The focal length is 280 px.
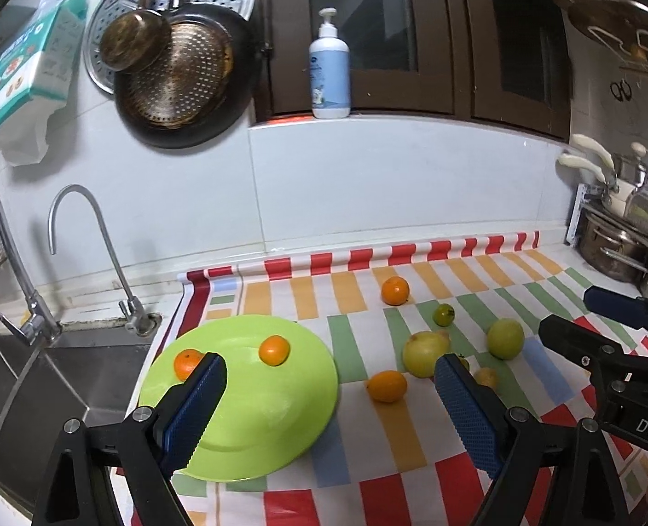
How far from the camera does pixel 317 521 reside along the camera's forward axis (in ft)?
0.493

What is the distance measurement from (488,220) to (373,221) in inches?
9.72

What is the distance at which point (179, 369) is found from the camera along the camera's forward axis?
0.260m

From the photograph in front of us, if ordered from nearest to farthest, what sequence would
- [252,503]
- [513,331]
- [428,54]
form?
[252,503], [513,331], [428,54]

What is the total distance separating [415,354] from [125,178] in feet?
1.589

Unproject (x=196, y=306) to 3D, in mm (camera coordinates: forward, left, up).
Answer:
(414, 202, -68)

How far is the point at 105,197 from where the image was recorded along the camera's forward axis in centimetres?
36.7

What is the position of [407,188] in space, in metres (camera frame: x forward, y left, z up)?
(0.445, -0.139, 0.125)

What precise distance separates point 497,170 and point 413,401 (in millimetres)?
442

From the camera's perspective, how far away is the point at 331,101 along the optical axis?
37.2 centimetres

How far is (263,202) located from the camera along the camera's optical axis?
425 millimetres

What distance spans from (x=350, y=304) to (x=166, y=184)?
33.8 cm

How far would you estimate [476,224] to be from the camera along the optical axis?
1.610 feet

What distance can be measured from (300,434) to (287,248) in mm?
309

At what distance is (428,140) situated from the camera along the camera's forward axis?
0.408 metres

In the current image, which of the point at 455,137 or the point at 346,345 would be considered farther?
the point at 455,137

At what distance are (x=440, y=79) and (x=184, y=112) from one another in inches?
17.20

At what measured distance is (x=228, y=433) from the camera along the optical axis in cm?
22.2

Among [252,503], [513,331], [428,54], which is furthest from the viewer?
[428,54]

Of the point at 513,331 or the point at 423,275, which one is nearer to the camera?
the point at 513,331

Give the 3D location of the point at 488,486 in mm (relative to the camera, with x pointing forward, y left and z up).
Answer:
(152, -139, -187)

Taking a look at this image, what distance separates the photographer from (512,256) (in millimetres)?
485
